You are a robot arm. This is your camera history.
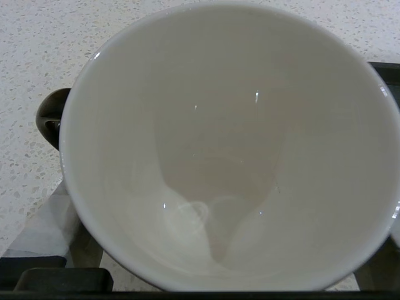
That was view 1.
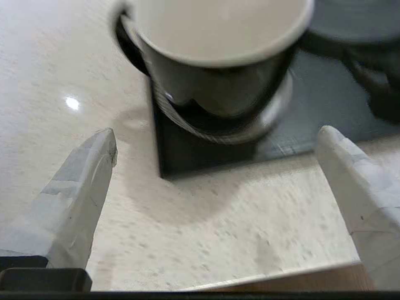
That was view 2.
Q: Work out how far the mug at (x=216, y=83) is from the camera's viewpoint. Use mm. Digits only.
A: 137
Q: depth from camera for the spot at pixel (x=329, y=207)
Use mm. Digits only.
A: 190
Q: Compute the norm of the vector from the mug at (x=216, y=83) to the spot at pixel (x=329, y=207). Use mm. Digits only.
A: 122
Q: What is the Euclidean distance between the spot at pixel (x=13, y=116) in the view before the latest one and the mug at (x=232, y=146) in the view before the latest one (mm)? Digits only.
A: 142
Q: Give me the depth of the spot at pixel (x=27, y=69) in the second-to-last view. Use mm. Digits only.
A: 188
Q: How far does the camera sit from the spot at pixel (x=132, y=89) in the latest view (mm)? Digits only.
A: 258
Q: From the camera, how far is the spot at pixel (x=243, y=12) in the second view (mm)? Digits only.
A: 137
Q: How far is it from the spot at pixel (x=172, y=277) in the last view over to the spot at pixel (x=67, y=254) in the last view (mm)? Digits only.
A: 116
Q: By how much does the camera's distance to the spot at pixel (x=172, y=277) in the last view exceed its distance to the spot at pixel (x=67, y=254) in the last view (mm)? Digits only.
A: 100
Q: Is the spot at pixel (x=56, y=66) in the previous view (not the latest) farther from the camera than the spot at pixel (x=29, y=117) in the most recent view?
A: No.
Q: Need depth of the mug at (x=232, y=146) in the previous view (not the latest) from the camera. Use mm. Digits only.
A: 141
